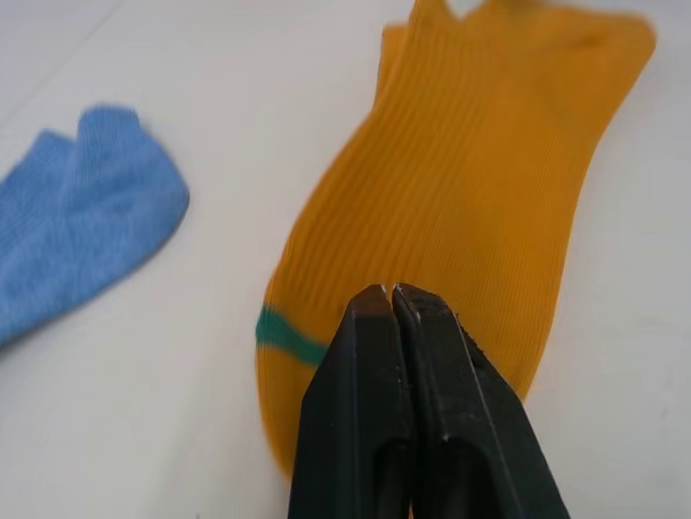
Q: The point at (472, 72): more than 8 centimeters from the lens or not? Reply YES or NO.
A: YES
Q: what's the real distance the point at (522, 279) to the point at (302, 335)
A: 6.2 centimeters
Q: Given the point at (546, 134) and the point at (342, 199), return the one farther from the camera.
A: the point at (546, 134)
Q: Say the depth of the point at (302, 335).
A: 10.9 centimeters
